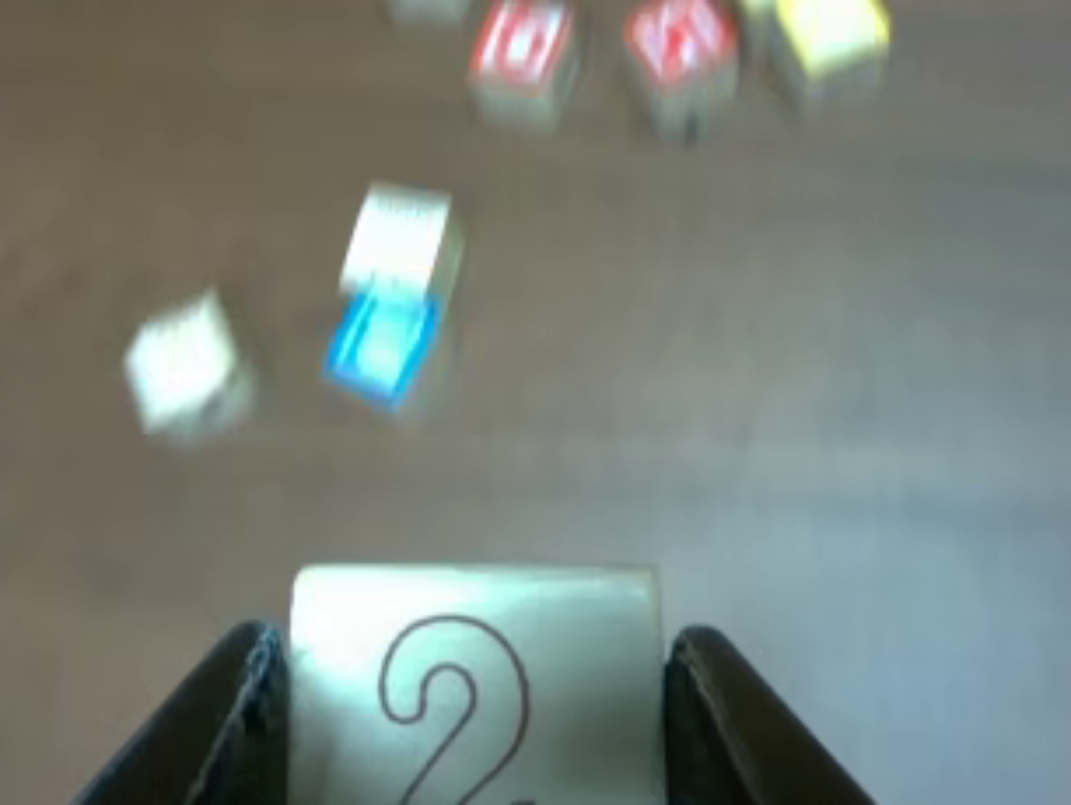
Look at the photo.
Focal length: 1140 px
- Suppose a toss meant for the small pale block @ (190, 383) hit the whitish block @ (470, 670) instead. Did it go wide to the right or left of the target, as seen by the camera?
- Right.
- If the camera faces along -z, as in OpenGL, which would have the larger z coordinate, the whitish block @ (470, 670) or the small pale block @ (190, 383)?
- The whitish block.
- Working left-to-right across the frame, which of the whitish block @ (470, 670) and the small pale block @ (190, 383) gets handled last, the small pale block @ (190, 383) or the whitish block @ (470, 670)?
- The whitish block.
